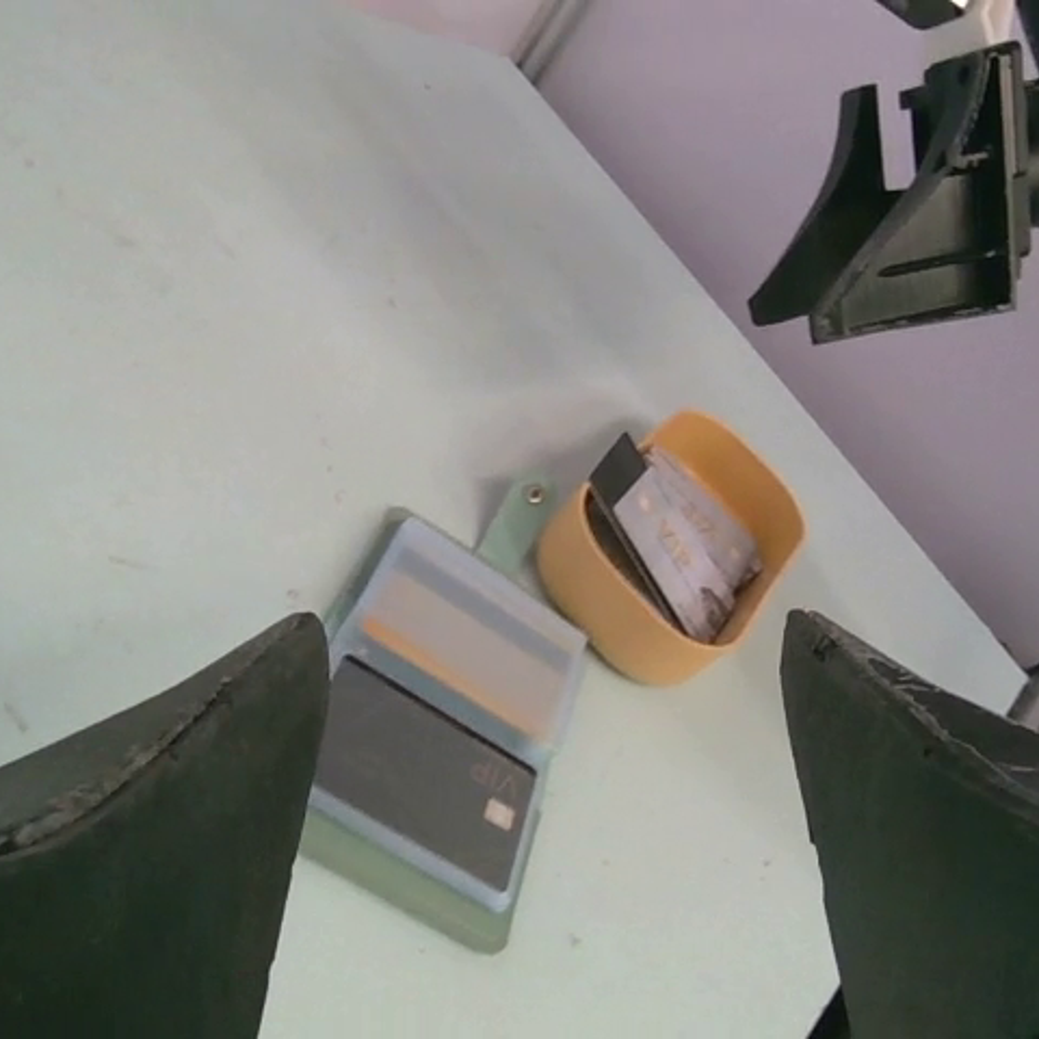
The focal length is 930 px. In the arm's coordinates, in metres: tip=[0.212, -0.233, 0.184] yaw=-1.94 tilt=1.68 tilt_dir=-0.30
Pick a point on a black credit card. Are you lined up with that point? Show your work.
Black credit card: pixel (408, 767)
Where the gripper would land if lowered straight down: (188, 987)
Gap right in the picture ≈ 0.049 m
Gap up in the picture ≈ 0.078 m
Picture right, in the arm's axes = (cos(yaw), sin(yaw)) = (cos(-1.94), sin(-1.94)) = (-0.361, -0.933)
Picture up, in the arm's axes = (-sin(yaw), cos(yaw)) = (0.933, -0.361)
Move = gap right × picture right + gap up × picture up = 0.049 × (-0.361, -0.933) + 0.078 × (0.933, -0.361) = (0.055, -0.074) m
Target = tip + move = (0.212, -0.233) + (0.055, -0.074) = (0.267, -0.307) m
Length of the move = √(0.055² + (-0.074)²) = 0.092 m
Lined up (within 0.02 m)? 0.092 ≥ 0.02, so no
